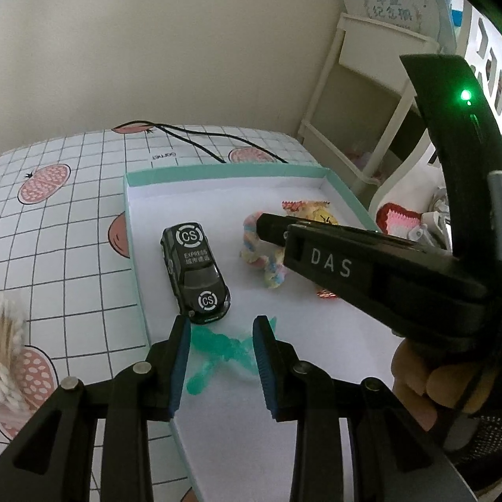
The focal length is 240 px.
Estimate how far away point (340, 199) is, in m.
0.26
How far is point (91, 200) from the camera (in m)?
0.20
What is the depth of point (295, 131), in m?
0.46
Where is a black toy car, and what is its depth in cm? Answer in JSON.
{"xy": [202, 293], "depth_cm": 14.3}
